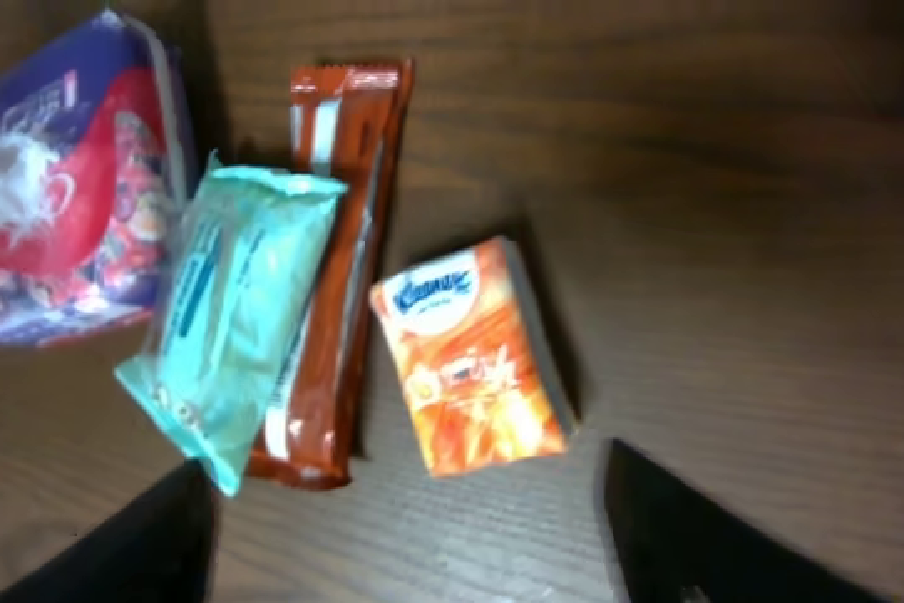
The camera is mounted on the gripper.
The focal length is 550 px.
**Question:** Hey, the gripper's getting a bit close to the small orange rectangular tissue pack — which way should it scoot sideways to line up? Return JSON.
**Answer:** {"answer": "right"}

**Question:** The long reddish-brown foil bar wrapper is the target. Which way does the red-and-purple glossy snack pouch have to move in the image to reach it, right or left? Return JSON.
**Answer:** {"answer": "right"}

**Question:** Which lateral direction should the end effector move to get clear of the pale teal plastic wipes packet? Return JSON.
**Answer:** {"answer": "right"}

